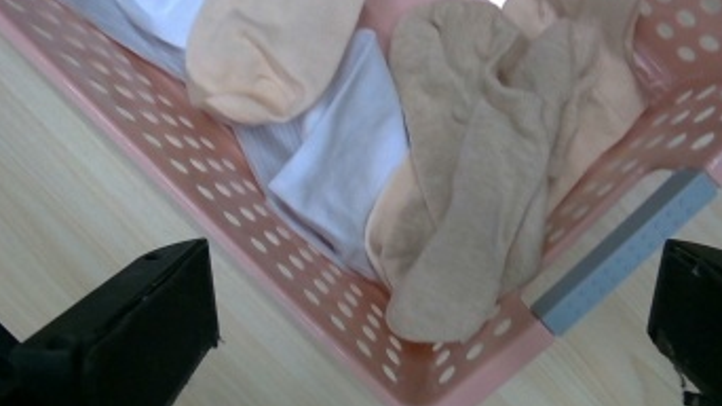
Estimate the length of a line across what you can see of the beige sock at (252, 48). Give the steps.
True size ≈ 8.0 cm
Edge pixels: (188, 48), (345, 48)
Size in the image = 345 - 188 = 157 px
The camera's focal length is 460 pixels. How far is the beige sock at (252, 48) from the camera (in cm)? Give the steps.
Depth = focal length × true size / size in the image = 460 × 8.0 / 157 = 23.4 cm
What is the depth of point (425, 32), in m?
0.24
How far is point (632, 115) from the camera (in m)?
0.23
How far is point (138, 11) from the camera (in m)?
0.23
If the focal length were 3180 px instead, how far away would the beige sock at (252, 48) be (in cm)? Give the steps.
Depth = focal length × true size / size in the image = 3180 × 8.0 / 157 = 162.0 cm
